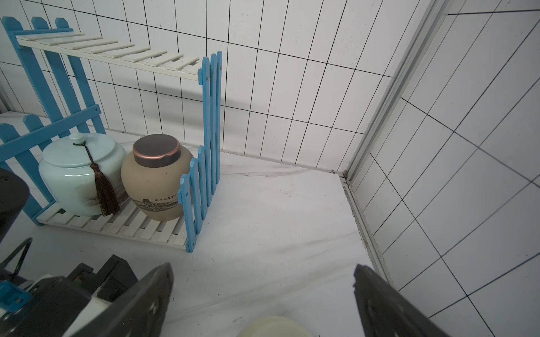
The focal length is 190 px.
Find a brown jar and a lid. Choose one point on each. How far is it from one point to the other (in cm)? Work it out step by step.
Brown jar: at (154, 166), depth ≈ 30.5 cm
Lid: at (64, 155), depth ≈ 30.7 cm
Difference in the image plane ≈ 14.9 cm
Depth difference = 30.7 − 30.5 = 0.2 cm
Total distance = √(difference in the image plane² + depth difference²) = √(14.9² + 0.2²) = 14.9 cm
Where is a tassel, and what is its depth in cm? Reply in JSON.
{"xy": [107, 199], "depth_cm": 33.2}
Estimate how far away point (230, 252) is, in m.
0.370
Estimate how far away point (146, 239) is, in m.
0.356
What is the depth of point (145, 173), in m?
0.302
